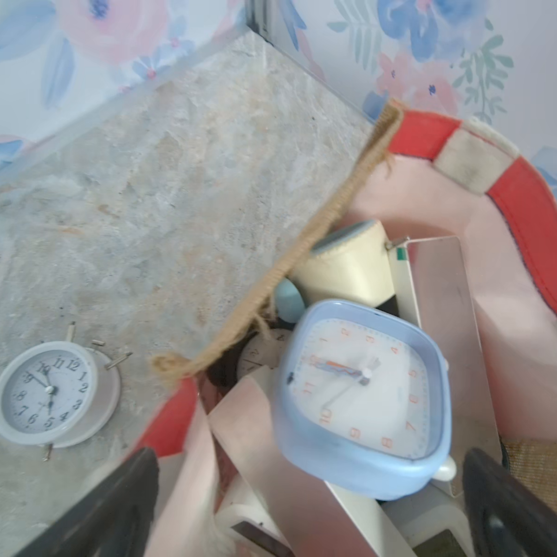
The Euclidean distance from the marble-patterned tabletop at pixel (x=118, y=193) to the pale-blue square plastic alarm clock at pixel (x=365, y=400) measures 39.0 centimeters.
The span of the pale-blue square plastic alarm clock from edge to edge is 9.3 centimeters.
Of the pale-blue square plastic alarm clock and the marble-patterned tabletop, the camera is farther from the marble-patterned tabletop.
